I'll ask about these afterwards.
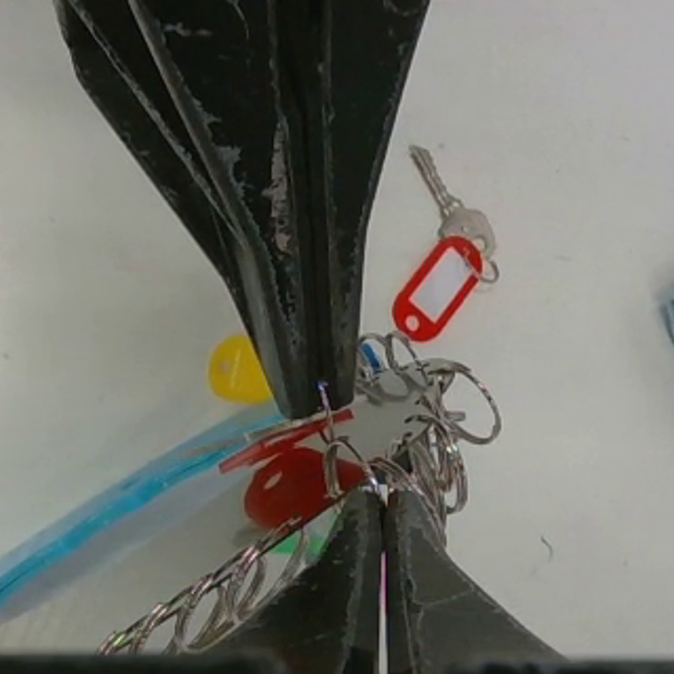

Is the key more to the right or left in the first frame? Right
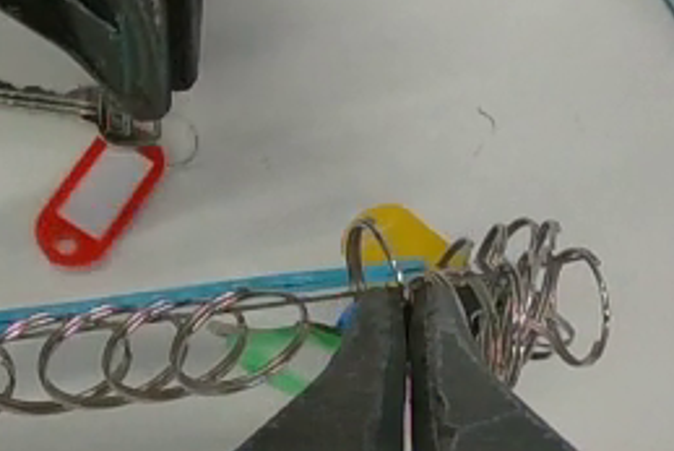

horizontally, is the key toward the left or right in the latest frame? Left
